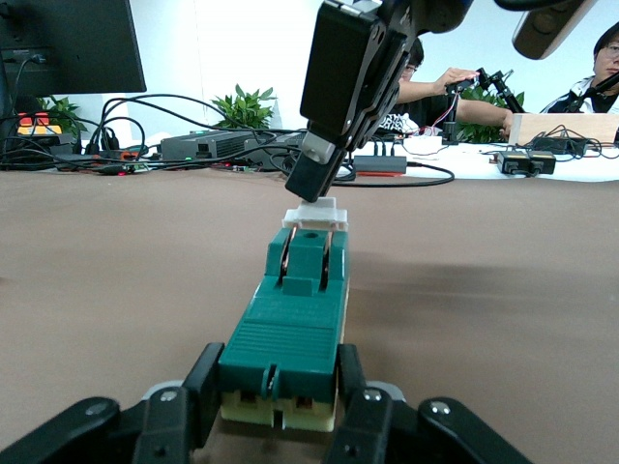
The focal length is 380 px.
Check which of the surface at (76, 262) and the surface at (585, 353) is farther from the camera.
The surface at (76, 262) lies farther out.
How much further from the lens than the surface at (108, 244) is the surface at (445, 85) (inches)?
Around 36.3 inches deeper.
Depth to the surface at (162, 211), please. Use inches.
The camera is 17.6 inches from the surface at (162, 211).
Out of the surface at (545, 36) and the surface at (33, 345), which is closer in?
The surface at (33, 345).
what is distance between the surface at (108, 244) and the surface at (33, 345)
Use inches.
Straight line: 6.3 inches.
